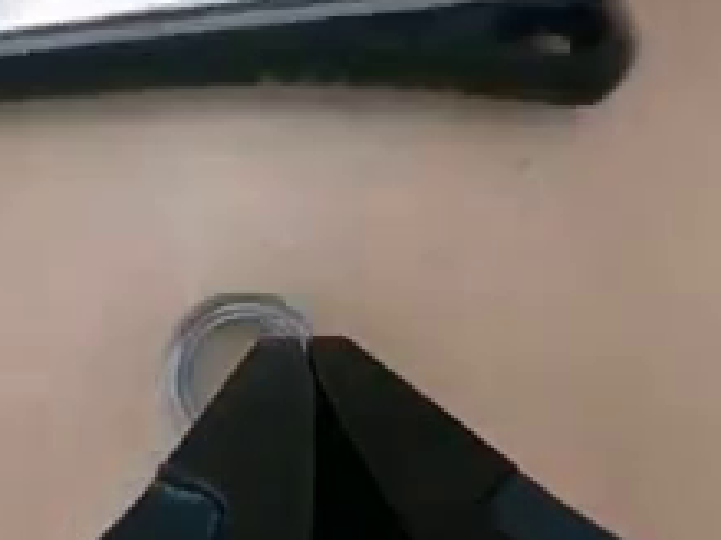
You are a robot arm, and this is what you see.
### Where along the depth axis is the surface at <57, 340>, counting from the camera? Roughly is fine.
approximately 13 cm

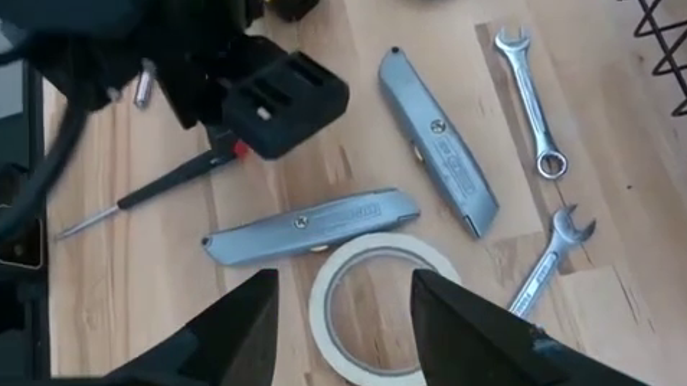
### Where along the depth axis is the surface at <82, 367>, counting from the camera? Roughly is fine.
approximately 31 cm

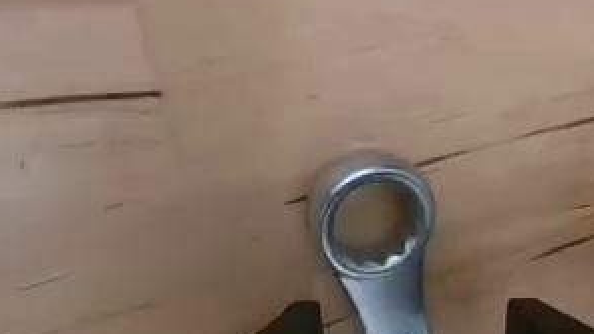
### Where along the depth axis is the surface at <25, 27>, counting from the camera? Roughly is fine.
approximately 9 cm

